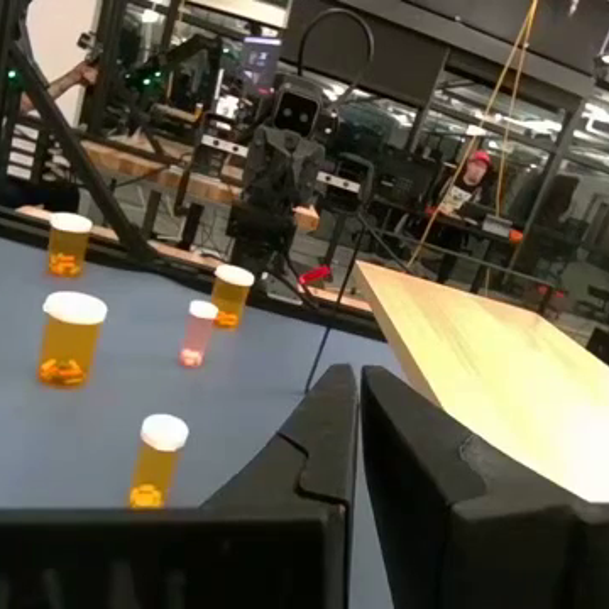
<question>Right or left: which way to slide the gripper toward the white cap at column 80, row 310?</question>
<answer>left</answer>
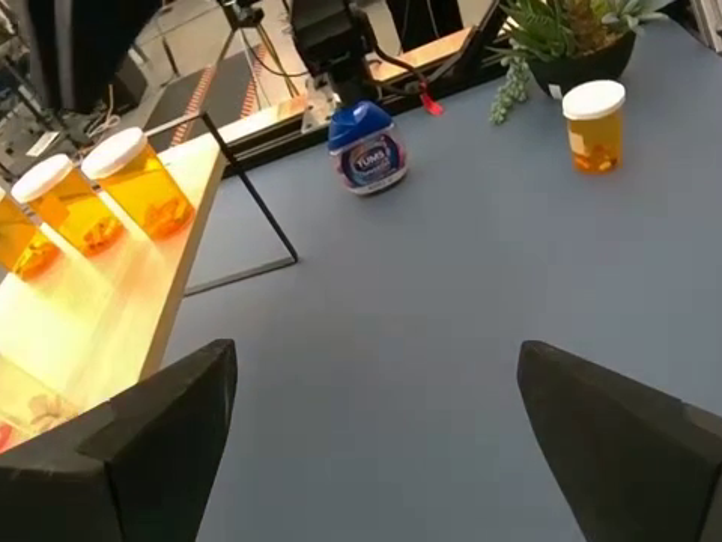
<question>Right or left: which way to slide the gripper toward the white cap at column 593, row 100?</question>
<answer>right</answer>
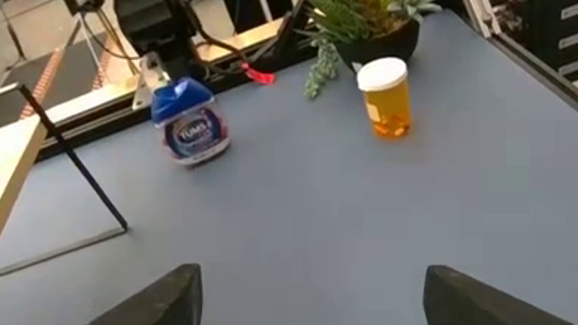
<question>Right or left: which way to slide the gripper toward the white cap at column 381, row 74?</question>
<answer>right</answer>
